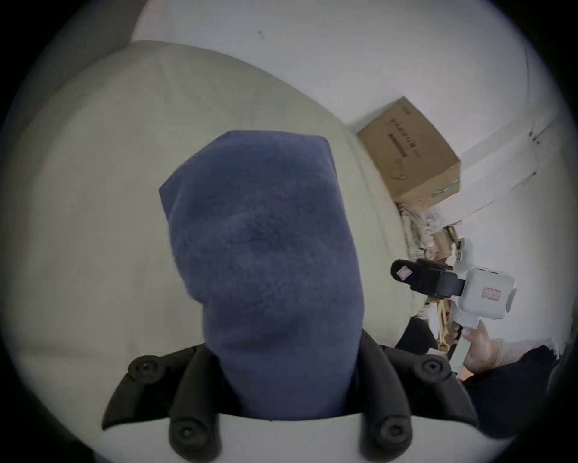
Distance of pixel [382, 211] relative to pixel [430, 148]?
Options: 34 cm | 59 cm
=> 59 cm
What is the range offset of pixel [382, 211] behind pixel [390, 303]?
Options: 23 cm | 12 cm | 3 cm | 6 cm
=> 23 cm
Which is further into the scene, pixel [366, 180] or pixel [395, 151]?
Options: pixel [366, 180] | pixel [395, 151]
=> pixel [395, 151]
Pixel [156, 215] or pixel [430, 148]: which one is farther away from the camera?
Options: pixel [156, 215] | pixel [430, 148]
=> pixel [430, 148]
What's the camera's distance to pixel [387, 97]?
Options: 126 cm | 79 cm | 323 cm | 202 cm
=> 79 cm
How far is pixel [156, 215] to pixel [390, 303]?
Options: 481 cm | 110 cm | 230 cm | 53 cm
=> 53 cm
